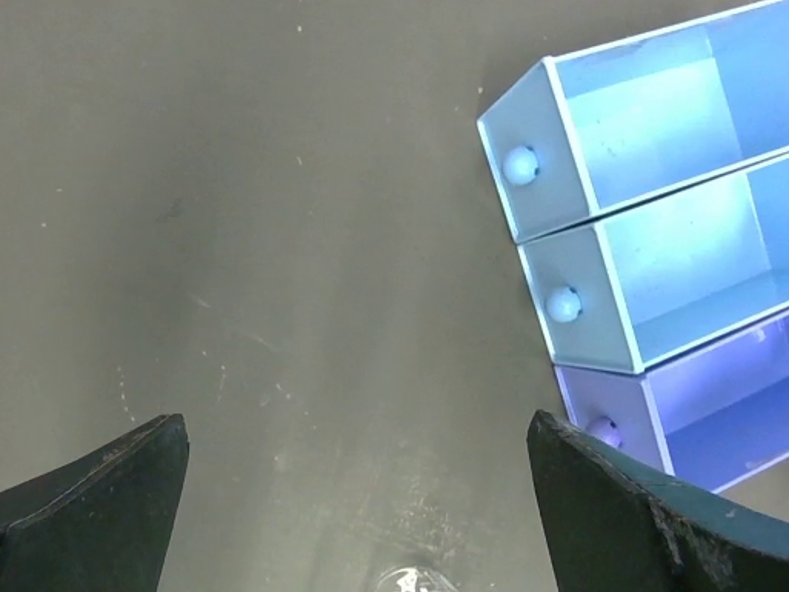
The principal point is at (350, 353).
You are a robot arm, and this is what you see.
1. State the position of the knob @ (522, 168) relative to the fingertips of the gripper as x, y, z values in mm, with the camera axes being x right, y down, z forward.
(85, -112, 152)
